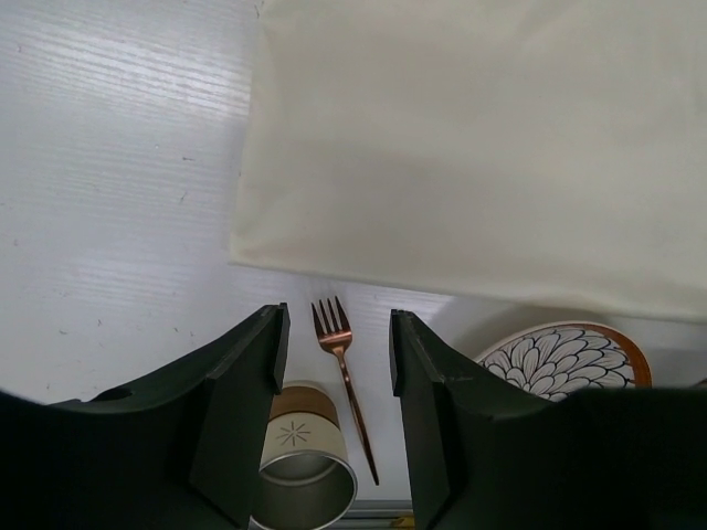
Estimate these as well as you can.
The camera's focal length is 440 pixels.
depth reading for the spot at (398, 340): 134 mm
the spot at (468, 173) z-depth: 303 mm
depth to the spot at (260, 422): 122 mm
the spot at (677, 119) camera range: 307 mm
